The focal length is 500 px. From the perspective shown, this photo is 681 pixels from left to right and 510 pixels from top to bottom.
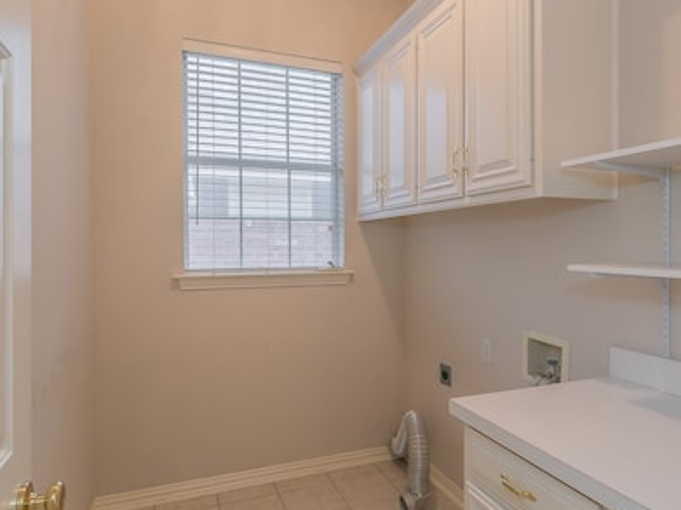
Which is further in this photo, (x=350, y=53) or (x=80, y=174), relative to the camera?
(x=350, y=53)

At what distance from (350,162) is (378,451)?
1.77 meters

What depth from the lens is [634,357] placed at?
4.87 ft

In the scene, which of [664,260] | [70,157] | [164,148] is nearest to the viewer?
[664,260]

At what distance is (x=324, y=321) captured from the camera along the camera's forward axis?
2935 mm

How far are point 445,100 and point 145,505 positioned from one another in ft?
8.10

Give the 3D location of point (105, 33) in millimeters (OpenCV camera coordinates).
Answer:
(-1145, -1093, 2567)

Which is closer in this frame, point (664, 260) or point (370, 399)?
point (664, 260)

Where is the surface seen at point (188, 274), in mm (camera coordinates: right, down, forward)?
(-785, 100, 2715)

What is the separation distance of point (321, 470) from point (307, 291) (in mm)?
1043

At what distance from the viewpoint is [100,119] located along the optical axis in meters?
2.57

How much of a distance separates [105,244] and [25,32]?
180 centimetres

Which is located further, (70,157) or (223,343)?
(223,343)

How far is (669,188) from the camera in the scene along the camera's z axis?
1367mm

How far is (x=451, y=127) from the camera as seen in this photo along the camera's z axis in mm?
1922

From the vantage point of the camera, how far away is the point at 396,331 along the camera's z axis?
3077mm

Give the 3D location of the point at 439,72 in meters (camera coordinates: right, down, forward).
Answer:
(0.41, -0.75, 2.00)

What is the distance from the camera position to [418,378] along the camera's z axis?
292 cm

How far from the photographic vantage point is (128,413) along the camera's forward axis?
266 cm

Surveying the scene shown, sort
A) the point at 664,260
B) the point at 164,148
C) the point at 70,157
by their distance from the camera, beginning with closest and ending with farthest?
the point at 664,260
the point at 70,157
the point at 164,148

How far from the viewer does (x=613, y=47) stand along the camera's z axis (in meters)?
1.54

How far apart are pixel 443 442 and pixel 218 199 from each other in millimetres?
1796

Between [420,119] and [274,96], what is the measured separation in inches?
41.2
